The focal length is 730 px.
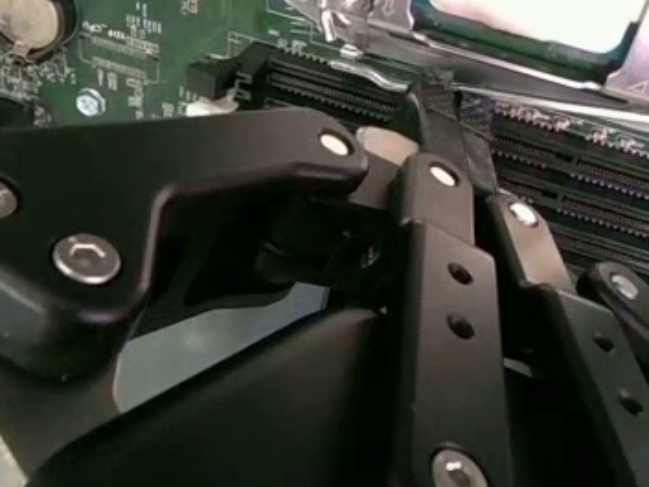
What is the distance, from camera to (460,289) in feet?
0.30

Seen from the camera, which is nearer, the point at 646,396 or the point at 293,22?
the point at 646,396

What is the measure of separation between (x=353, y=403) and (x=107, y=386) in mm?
24

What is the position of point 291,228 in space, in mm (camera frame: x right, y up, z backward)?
(-5, 2, -109)

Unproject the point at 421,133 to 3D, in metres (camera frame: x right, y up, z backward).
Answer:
(0.018, 0.020, -0.129)

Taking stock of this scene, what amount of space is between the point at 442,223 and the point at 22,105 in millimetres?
143

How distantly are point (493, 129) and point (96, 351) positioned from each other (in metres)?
0.11

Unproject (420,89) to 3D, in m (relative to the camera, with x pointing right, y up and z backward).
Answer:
(0.019, 0.031, -0.145)

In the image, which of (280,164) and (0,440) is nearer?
(0,440)

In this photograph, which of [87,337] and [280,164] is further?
[280,164]

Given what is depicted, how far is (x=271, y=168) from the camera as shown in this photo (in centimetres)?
9.8

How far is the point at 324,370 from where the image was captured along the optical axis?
80mm

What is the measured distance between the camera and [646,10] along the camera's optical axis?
0.413 feet

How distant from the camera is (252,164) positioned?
97 millimetres

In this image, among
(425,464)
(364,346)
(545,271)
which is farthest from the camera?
(545,271)

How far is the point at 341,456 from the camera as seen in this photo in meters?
0.07

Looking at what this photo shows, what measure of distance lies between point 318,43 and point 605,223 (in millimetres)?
76

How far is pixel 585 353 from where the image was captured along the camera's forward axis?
0.09 m

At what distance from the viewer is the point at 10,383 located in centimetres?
7.0

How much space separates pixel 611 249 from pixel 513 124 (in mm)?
39

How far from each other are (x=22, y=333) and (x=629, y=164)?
4.96 inches

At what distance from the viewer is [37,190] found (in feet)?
0.26

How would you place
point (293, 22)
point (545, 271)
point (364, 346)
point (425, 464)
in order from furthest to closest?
point (293, 22)
point (545, 271)
point (364, 346)
point (425, 464)
